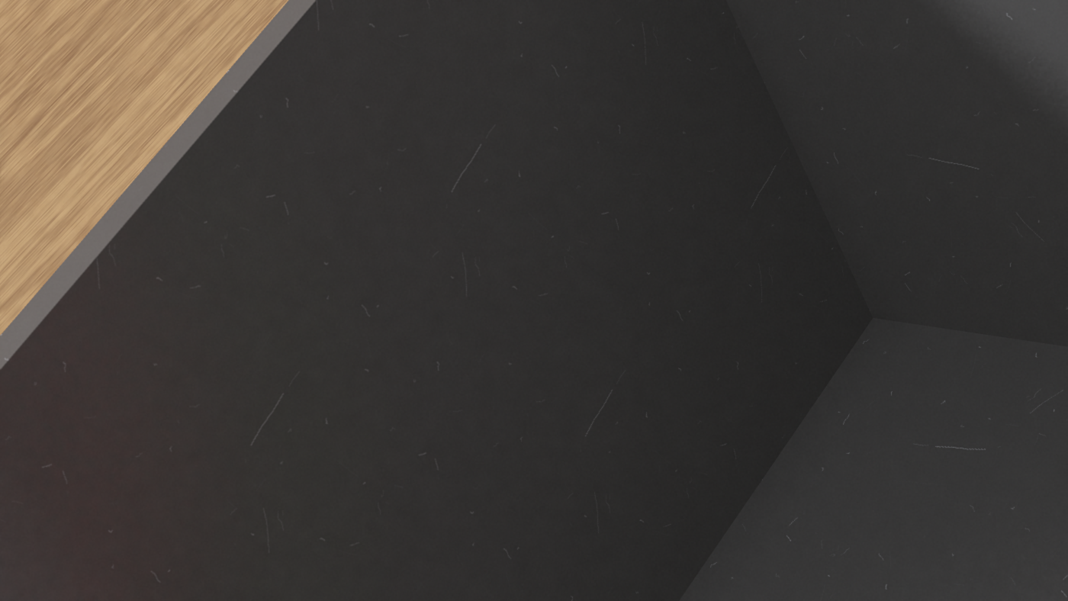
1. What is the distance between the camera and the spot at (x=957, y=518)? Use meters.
Maybe 0.907 metres.
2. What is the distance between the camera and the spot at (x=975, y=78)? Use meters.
Maybe 0.877 metres.
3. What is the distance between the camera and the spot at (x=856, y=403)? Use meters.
Maybe 0.955 metres.
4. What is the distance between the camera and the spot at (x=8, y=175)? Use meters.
Maybe 1.210 metres.
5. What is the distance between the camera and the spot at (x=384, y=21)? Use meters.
Maybe 0.811 metres.
